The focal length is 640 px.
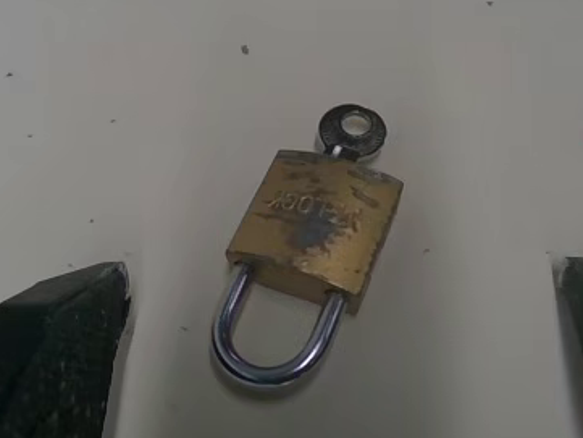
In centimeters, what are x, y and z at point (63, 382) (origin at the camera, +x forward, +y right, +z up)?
(7.5, -2.7, -1.9)

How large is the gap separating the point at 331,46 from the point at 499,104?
3.7 centimetres

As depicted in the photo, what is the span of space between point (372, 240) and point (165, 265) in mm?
37

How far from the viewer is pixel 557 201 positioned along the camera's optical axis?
0.11m

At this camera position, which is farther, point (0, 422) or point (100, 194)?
point (100, 194)

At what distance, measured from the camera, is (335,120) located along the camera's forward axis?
11.8 cm

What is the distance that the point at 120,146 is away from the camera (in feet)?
0.41

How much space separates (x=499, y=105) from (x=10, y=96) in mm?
101

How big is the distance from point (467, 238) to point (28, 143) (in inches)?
3.43

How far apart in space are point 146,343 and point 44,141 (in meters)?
0.05

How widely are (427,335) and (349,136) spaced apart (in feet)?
0.13

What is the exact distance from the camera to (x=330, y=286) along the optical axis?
0.317 ft

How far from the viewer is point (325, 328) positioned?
99mm

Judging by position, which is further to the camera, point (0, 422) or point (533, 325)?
point (533, 325)

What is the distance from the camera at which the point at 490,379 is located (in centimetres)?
9.7

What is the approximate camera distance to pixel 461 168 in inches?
4.58

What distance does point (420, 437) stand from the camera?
9.3 cm

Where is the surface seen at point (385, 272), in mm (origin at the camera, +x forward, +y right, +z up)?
(107, 16, -9)

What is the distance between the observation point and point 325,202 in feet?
0.33

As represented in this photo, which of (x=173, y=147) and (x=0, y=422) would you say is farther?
(x=173, y=147)

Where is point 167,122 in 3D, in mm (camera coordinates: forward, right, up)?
(127, -25, 19)
